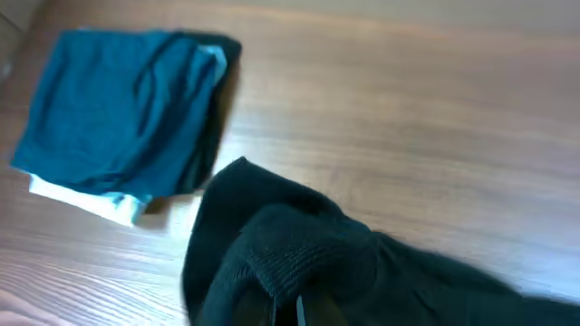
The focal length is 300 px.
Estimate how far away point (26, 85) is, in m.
0.543
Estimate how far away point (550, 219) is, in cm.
39.8
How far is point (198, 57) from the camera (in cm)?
44.1
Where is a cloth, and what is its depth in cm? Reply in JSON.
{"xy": [115, 128], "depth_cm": 41.4}
